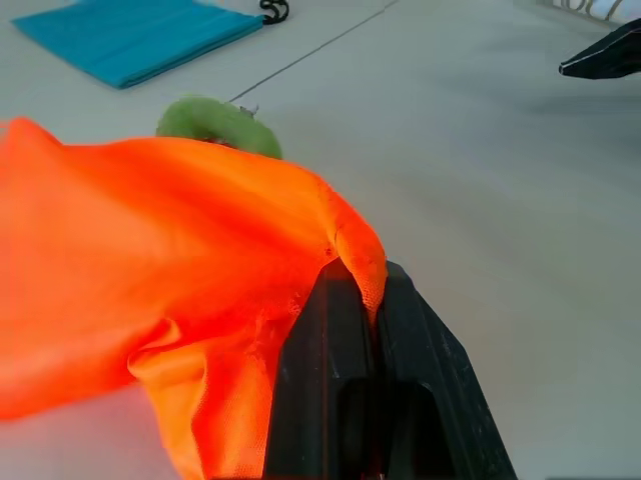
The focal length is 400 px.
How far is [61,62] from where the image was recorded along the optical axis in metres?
0.318

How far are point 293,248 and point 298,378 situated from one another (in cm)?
5.1

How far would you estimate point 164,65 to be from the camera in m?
0.299

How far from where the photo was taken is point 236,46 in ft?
1.073

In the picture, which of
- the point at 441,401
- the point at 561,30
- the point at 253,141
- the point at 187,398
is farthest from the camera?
the point at 561,30

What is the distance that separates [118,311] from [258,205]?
5.4cm

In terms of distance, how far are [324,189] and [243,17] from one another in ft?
1.055

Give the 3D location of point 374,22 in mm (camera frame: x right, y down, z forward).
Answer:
(48, -195, 350)

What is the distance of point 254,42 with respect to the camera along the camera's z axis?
332 millimetres

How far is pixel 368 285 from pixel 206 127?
0.157 metres

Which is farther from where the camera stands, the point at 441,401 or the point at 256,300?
the point at 256,300

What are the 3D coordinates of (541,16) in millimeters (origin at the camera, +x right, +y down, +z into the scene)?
(194, -198, 343)

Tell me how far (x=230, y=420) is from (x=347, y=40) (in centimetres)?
31.5

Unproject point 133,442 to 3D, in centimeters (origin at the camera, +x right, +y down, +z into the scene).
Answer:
(-5.5, 6.0, 11.6)

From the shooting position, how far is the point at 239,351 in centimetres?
10.2

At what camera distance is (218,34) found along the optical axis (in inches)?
12.82

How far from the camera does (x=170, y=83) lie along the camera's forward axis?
28.6 centimetres

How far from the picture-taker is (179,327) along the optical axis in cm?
11.1

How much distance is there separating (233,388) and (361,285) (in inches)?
1.87

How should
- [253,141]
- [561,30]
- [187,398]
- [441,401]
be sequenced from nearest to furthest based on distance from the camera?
[441,401] → [187,398] → [253,141] → [561,30]

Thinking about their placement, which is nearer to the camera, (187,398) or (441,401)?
(441,401)

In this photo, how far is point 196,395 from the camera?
0.332 feet
